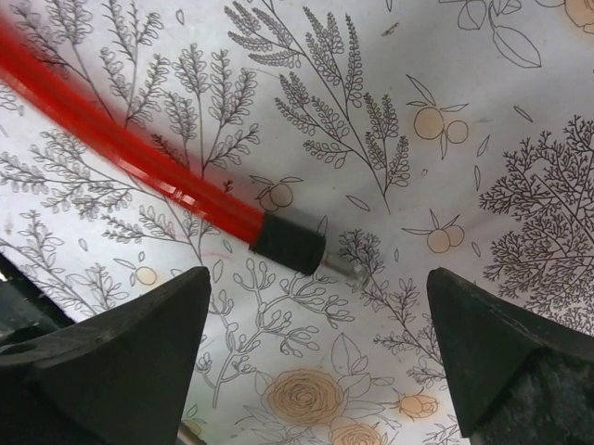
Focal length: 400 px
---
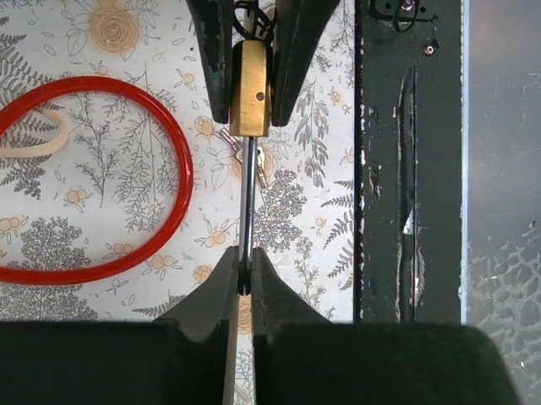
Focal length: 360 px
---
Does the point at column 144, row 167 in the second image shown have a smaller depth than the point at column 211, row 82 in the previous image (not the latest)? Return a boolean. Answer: False
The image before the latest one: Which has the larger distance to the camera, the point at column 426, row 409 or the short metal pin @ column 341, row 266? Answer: The point at column 426, row 409
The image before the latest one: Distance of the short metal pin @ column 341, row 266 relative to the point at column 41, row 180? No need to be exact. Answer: About 122 millimetres
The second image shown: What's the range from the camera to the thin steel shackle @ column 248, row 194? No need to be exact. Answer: About 121 millimetres
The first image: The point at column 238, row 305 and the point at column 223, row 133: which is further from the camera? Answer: The point at column 238, row 305
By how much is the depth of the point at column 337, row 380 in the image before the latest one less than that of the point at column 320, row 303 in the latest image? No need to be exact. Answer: 179 millimetres
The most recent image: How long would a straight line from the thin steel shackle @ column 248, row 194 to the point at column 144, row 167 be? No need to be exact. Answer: About 233 millimetres
